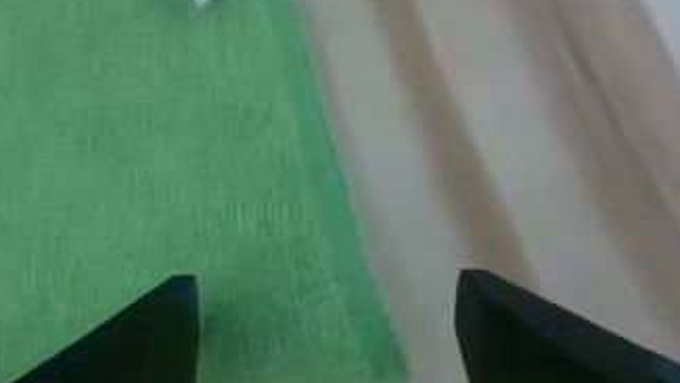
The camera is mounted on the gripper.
Question: So how far is the surface at (565, 139) from the surface at (522, 252)?
Answer: 2.6 cm

Question: Given the surface at (141, 375) and the surface at (270, 109), return the one closer to the camera.
Answer: the surface at (141, 375)

Question: If I'm looking through this camera, how far away is the surface at (565, 139)?
Answer: 14.5 cm

Question: Compute the norm of the vector from the surface at (51, 132) to the surface at (141, 375).
Answer: 8.1 cm

Question: So how far away from us is the surface at (310, 15) in this picture?
Answer: 14.7 cm

Question: From this vantage point, how far off is the surface at (522, 252)?
Answer: 13.8 cm

Question: Would you say the surface at (51, 132) sits under 8.8 cm away from the camera?
Answer: nope

